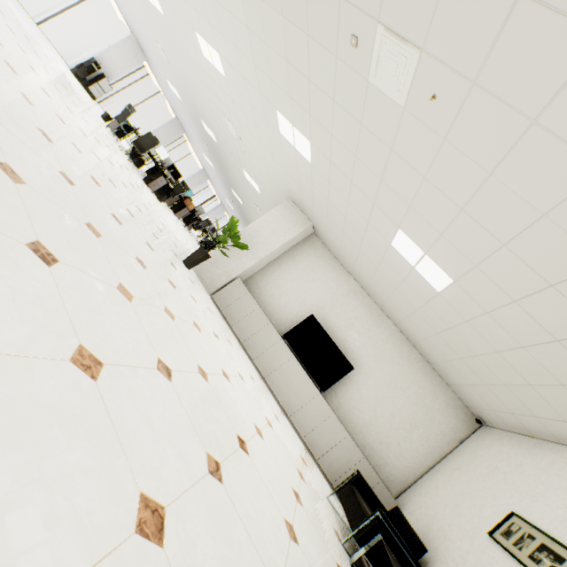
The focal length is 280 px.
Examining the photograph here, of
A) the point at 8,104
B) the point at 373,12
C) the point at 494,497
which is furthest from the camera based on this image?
the point at 494,497

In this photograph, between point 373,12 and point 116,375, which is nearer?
point 116,375

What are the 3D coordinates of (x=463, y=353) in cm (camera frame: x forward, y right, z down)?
(447, 284, 111)

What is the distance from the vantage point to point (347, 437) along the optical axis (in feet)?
17.1

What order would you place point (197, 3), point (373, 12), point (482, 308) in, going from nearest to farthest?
point (373, 12) → point (482, 308) → point (197, 3)

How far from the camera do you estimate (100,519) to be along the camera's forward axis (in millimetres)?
957

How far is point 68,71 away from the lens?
34.8 feet

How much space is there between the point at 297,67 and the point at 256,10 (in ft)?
3.02

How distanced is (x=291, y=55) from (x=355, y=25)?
1.32 meters

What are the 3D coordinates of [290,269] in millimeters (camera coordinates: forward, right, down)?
(7016, 164, -340)

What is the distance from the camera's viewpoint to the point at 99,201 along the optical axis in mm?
3357

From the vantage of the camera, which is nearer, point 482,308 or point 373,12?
point 373,12

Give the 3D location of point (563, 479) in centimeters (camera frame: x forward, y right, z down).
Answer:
(323, 320, 224)

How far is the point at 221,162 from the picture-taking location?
12.5 metres

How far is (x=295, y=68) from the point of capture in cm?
374

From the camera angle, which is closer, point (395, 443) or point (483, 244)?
point (483, 244)

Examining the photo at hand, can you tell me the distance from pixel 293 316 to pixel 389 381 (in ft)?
8.03

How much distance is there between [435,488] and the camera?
471 centimetres

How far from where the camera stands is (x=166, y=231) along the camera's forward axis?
274 inches

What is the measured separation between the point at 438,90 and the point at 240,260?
5160mm

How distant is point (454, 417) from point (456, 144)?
17.4ft

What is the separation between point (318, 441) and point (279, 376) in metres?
1.36

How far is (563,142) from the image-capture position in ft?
5.90
